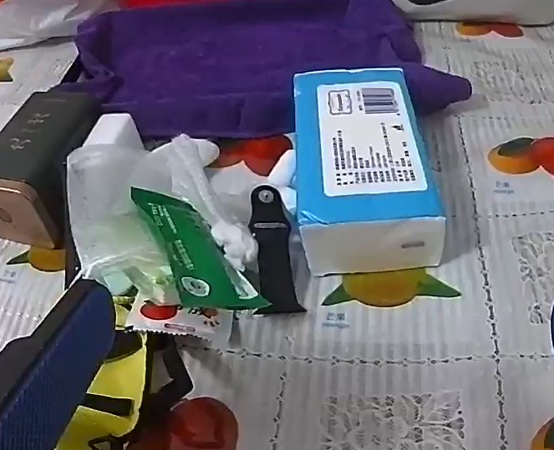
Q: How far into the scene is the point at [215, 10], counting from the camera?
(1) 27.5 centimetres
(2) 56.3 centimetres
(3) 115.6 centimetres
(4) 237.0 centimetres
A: 2
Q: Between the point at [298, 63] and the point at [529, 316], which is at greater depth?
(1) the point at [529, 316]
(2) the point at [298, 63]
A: 2
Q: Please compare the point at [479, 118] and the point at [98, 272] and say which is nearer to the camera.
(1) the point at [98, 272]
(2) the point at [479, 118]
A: 1
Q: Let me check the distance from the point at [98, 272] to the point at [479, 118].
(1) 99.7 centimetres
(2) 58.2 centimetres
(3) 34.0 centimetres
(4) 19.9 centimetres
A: 3
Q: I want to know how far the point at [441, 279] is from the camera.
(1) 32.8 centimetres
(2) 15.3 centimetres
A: 1
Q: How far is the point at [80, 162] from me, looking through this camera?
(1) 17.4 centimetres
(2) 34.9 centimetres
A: 2
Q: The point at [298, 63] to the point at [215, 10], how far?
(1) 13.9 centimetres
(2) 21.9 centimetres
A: 1
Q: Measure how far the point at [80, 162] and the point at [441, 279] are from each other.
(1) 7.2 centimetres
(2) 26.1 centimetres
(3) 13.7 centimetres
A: 2
